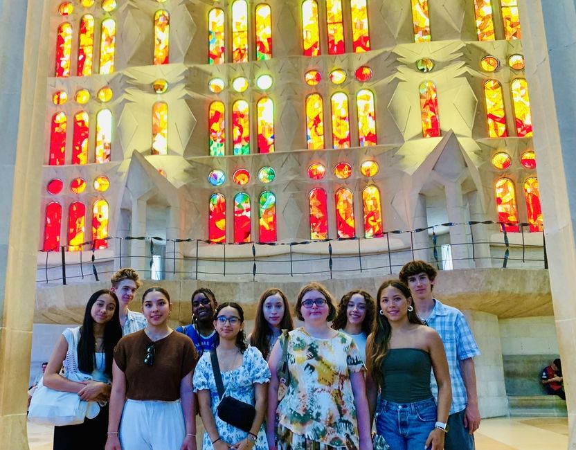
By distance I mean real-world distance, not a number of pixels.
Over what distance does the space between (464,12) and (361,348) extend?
15.7 metres

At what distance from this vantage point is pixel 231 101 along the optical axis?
58.3 ft

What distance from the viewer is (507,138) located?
52.9ft

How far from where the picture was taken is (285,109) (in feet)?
56.4

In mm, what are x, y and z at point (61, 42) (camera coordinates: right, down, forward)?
(-7636, -6162, 19062)

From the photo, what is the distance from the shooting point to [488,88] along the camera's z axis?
16.8 meters

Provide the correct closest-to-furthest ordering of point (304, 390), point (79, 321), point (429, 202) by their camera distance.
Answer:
point (304, 390)
point (79, 321)
point (429, 202)

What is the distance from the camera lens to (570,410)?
3.71 metres

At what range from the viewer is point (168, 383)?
11.4ft

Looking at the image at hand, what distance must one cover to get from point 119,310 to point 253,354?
4.16 feet

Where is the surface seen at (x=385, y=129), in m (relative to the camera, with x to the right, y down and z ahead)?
(2.87, -2.83, 16.64)

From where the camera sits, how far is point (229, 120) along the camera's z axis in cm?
1764

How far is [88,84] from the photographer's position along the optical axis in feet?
59.5

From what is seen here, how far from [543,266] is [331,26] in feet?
32.1

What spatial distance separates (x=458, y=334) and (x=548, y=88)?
1.84m

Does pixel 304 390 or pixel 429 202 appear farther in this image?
pixel 429 202

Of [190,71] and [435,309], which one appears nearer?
[435,309]

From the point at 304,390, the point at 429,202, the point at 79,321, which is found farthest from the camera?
the point at 429,202

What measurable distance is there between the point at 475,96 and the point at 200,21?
29.1 feet

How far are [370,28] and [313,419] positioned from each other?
54.2 ft

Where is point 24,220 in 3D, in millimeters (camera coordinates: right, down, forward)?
(-1938, -33, 4152)

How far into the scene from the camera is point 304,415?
313 cm
